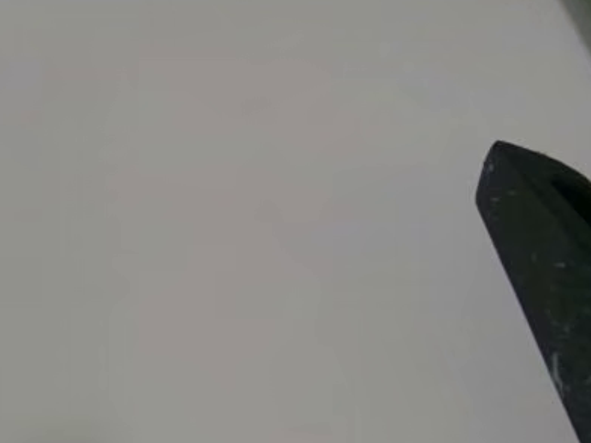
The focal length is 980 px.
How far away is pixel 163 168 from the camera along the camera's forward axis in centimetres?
29.4

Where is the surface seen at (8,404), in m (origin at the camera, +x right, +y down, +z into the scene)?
(-0.069, 0.045, 0.231)

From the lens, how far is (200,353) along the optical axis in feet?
0.823

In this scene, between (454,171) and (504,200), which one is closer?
(504,200)

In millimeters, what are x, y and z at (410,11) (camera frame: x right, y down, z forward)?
(38, -75, 364)

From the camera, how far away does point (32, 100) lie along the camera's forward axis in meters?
0.308

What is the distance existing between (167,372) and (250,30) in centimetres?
14.7

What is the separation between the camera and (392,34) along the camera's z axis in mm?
355

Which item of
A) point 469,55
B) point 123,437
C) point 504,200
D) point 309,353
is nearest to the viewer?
point 504,200

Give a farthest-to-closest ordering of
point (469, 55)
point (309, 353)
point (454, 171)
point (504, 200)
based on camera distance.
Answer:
point (469, 55), point (454, 171), point (309, 353), point (504, 200)

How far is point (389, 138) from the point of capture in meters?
0.316

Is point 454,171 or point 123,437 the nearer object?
point 123,437

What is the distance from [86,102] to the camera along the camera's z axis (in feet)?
1.018

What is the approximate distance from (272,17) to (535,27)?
90mm

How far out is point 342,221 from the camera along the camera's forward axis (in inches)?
11.38

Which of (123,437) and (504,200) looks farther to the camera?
(123,437)

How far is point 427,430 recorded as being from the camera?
0.246 metres

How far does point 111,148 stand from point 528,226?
0.196 metres

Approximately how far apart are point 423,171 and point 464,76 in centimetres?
5.1

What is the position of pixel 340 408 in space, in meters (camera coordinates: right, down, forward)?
(0.009, 0.045, 0.246)

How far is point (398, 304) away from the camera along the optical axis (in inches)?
10.66

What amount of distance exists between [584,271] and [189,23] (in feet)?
0.843

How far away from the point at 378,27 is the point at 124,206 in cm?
12.5
